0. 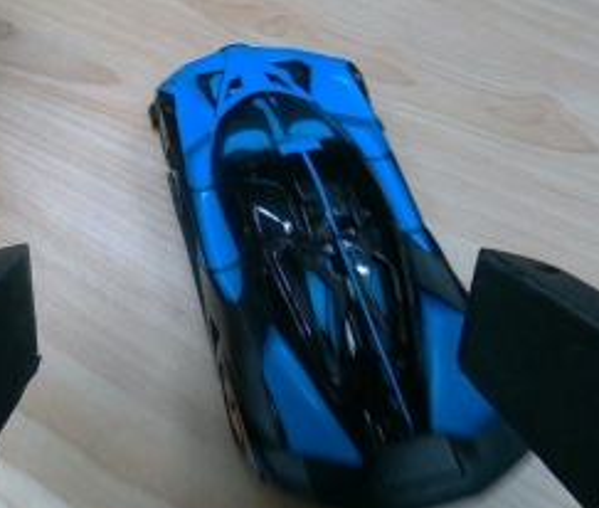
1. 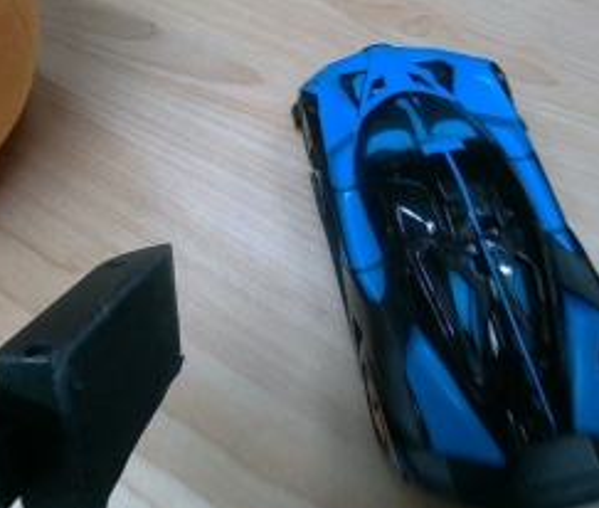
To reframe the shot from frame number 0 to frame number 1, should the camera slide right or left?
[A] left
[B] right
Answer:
A
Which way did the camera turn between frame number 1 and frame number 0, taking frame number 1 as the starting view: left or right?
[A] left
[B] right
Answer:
B
